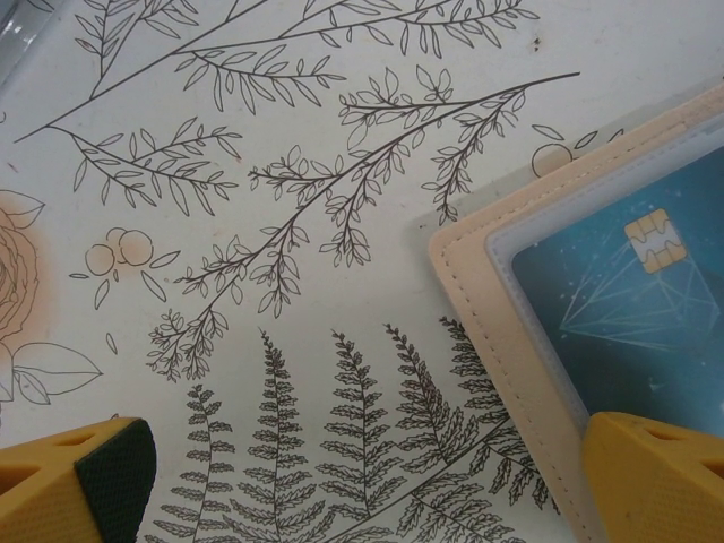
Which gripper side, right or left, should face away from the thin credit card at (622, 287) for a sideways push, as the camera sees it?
left

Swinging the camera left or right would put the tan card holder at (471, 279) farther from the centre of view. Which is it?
left

